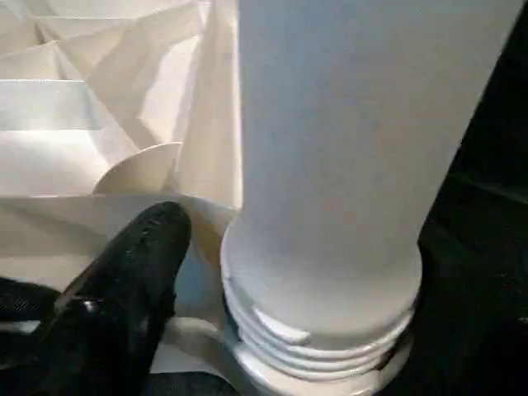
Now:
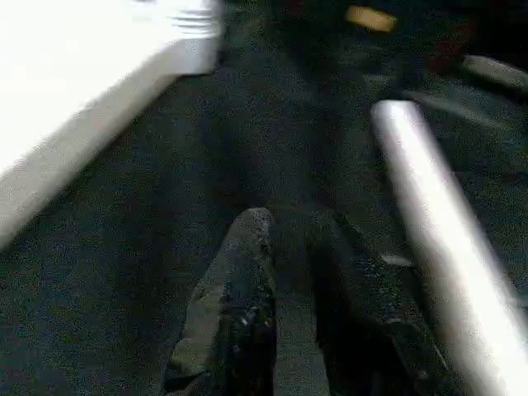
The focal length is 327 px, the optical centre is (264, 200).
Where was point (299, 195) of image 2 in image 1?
out of view
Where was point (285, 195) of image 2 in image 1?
out of view
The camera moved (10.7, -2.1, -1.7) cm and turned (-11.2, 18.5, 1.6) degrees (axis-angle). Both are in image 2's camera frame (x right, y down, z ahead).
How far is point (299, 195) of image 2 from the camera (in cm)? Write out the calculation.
Same point in image 1: out of view, so can't triangulate
Depth ≈ 25.2 cm
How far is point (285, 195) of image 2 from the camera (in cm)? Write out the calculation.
Same point in image 1: out of view, so can't triangulate
Depth ≈ 24.9 cm
